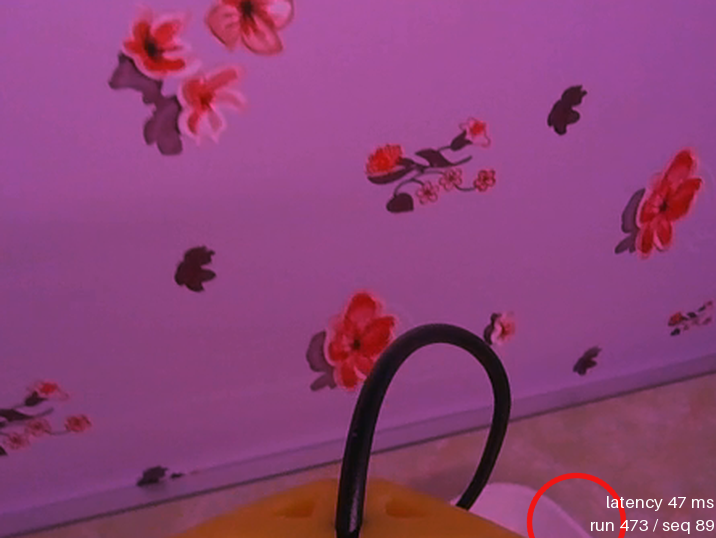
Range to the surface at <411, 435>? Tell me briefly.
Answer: Relative to the camera, the surface at <411, 435> sits at a depth of 26.0 inches.
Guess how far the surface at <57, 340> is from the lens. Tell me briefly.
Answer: The surface at <57, 340> lies at roughly 19.3 inches from the camera.
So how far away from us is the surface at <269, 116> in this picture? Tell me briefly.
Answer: The camera is separated from the surface at <269, 116> by 17.8 inches.
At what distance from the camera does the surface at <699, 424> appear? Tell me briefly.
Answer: The estimated depth of the surface at <699, 424> from the camera is 26.9 inches.
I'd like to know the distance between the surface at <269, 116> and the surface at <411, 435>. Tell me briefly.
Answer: Straight-line distance, the surface at <269, 116> to the surface at <411, 435>: 14.6 inches.
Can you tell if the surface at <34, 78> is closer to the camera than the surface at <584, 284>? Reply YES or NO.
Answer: YES.
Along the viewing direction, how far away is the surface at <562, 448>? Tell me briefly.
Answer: From the lens, the surface at <562, 448> is about 25.5 inches away.
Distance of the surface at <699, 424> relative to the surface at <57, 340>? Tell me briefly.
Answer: The straight-line distance between the surface at <57, 340> and the surface at <699, 424> is 25.4 inches.
